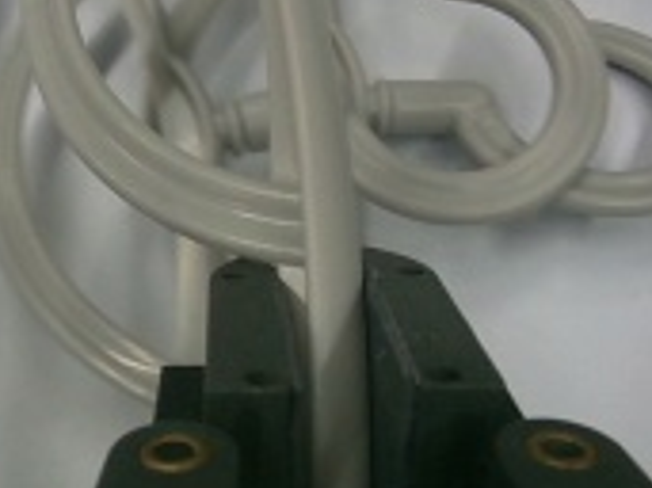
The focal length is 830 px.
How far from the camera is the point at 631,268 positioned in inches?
7.80

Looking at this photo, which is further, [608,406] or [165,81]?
[165,81]

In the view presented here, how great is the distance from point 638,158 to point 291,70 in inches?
5.11

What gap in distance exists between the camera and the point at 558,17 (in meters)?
0.192

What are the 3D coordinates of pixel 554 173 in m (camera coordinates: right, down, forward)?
(0.048, -0.015, 0.182)

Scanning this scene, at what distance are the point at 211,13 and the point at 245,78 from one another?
0.068ft

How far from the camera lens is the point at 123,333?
173 millimetres

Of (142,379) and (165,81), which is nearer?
(142,379)

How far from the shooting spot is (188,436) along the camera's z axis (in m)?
0.071

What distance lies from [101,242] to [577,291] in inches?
4.37

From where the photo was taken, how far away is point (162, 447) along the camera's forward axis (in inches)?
2.72

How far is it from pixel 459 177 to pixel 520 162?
0.015m

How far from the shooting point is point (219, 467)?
6.7cm

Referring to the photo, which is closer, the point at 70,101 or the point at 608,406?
the point at 70,101

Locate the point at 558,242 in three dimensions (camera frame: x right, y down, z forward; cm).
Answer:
(5.4, 0.0, 20.0)

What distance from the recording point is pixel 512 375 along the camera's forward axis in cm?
18.5

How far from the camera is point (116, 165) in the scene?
0.106m

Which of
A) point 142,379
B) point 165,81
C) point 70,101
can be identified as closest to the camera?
point 70,101

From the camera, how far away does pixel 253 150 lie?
0.671 ft

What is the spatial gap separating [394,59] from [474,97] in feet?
0.102

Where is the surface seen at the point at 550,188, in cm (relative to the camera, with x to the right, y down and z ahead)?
(4.7, -1.2, 18.2)

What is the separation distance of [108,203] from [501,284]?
95mm

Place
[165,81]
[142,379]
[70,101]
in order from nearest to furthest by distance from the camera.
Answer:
[70,101]
[142,379]
[165,81]
